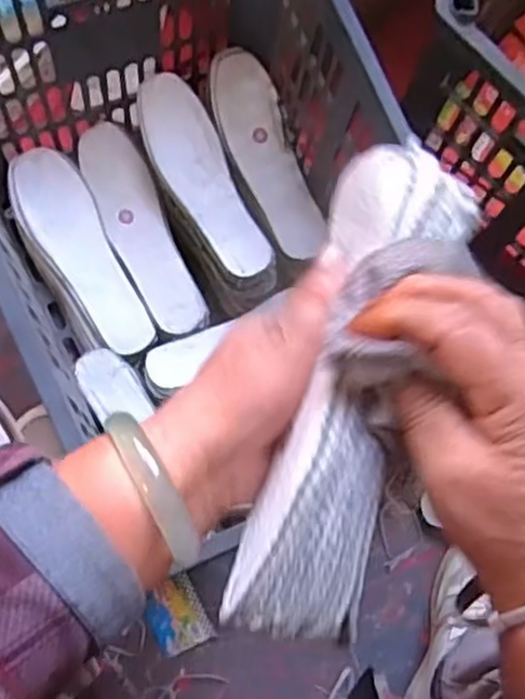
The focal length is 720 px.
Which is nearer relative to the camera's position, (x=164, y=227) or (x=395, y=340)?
(x=395, y=340)

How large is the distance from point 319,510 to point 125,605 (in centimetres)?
9.4

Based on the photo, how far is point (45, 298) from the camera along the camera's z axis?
82.3 centimetres

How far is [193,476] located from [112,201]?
56.9 centimetres

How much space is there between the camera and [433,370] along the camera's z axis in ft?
0.90

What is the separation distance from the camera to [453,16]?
66.8 centimetres

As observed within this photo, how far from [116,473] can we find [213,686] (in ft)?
1.72

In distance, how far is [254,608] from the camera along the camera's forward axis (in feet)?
0.87

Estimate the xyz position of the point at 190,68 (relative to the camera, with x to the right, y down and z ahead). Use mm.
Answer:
(-74, -285, 845)

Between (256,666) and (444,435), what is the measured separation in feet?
1.89

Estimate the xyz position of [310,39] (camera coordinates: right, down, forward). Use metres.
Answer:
(0.045, -0.267, 0.714)

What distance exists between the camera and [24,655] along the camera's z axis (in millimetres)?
269

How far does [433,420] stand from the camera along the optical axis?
0.27m

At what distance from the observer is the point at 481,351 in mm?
261

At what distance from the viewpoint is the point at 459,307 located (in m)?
0.27

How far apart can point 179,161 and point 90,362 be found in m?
0.23

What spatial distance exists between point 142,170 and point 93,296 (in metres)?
0.15

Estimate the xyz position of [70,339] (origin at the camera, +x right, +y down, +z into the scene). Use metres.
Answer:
(-0.207, -0.004, 0.811)

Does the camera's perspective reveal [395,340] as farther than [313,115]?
No

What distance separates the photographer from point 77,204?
0.81m
